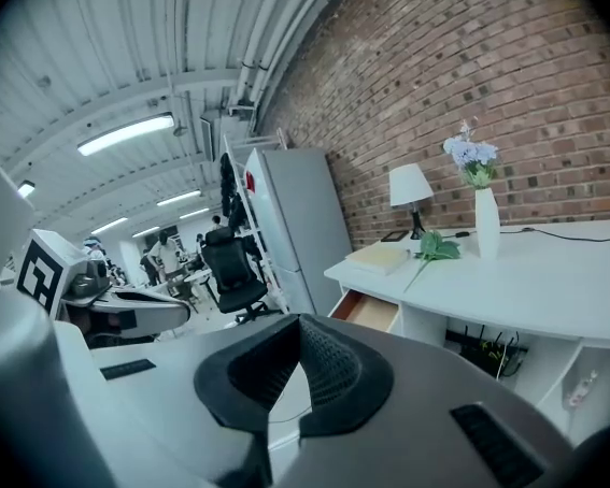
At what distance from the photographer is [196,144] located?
2356 millimetres

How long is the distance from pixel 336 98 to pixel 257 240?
132.9 centimetres

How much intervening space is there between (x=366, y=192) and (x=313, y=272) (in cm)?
67.6

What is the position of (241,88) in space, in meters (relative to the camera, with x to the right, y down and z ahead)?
(-0.682, -1.647, 1.245)

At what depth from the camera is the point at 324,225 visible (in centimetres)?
118.0

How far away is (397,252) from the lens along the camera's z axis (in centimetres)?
58.8

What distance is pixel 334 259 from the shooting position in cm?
122.9

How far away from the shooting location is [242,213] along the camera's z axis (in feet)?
4.777

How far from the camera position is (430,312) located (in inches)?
23.33

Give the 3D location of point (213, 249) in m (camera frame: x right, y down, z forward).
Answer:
(-1.048, 0.077, 1.732)

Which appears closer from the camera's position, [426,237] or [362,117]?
[426,237]

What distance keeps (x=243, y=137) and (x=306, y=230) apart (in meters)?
2.226

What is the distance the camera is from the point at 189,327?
192.5 centimetres

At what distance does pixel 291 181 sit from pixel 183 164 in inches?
116.09

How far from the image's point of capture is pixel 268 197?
0.991 metres

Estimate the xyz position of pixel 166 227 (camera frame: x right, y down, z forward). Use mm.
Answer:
(-3797, -408, 3658)

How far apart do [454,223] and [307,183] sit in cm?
93.3

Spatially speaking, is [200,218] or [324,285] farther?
[200,218]

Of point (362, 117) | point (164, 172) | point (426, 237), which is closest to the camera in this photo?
point (426, 237)

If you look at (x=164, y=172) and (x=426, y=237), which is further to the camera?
(x=164, y=172)

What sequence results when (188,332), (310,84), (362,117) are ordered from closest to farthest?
(362,117), (310,84), (188,332)

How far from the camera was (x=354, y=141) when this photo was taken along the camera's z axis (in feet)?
3.193

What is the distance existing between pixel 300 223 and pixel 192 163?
301.2 centimetres
